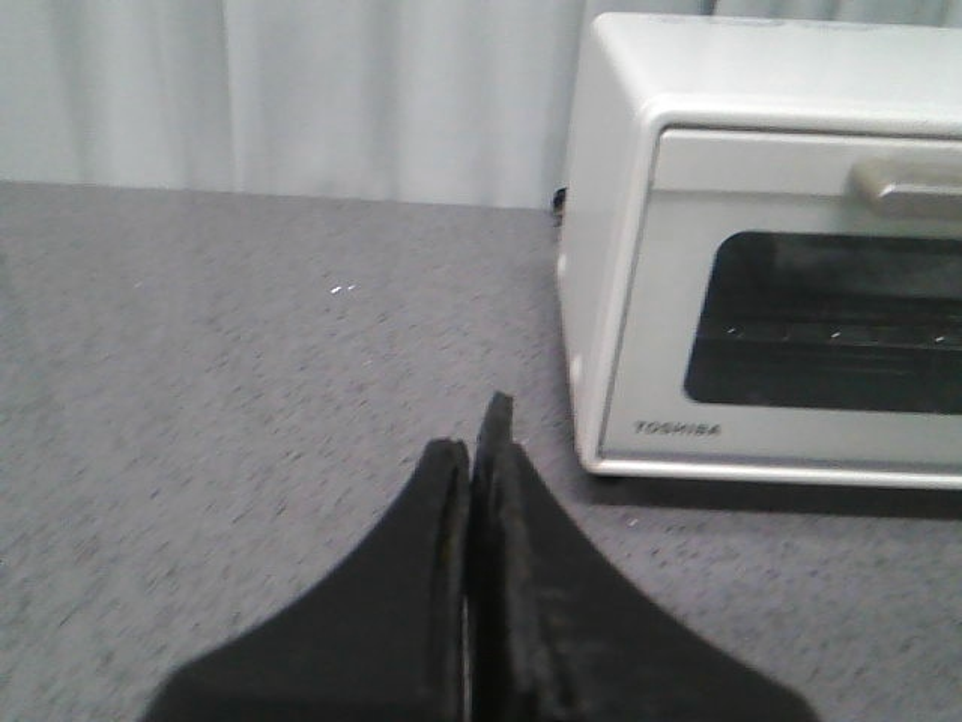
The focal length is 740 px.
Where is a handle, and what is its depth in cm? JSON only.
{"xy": [893, 187], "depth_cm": 26.3}
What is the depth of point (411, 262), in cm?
60.7
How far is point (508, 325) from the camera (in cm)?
52.9
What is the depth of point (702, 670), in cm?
6.1
